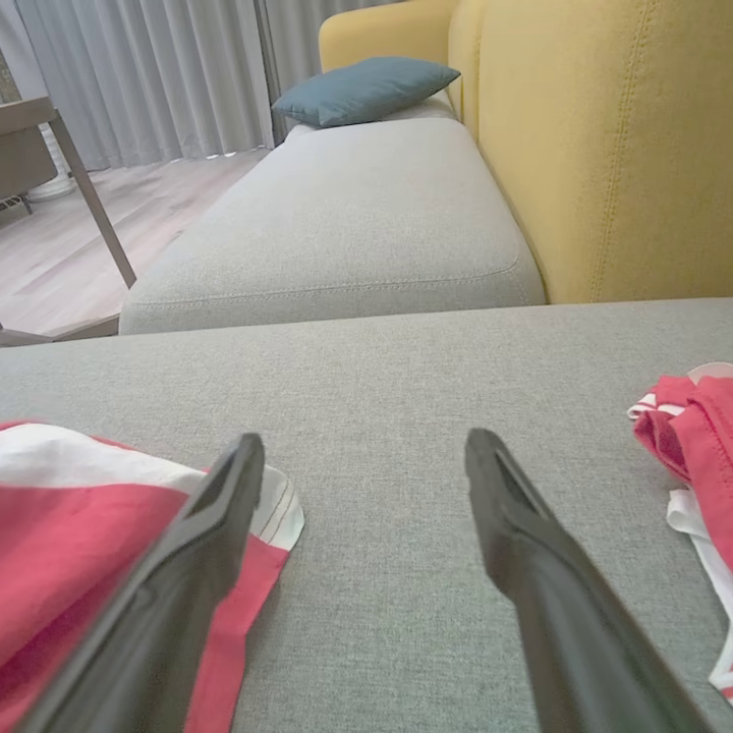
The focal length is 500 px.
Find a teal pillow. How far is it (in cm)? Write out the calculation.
Location: (368, 90)
Edges: (290, 116), (443, 65)
Span in pixels = sqrt((443 - 290)^2 + (116 - 65)^2) = 161 px
Real span: about 50.4 cm
Distance from the camera = focal length * real span / span in pixels = 500 * 50.4 / 161 = 156.5 cm
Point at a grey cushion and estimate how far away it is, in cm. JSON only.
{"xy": [385, 653], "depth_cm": 19.5}
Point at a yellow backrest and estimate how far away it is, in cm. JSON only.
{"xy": [711, 130], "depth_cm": 41.3}
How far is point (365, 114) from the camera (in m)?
1.489
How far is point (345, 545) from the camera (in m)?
0.235
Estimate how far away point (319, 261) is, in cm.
62.8
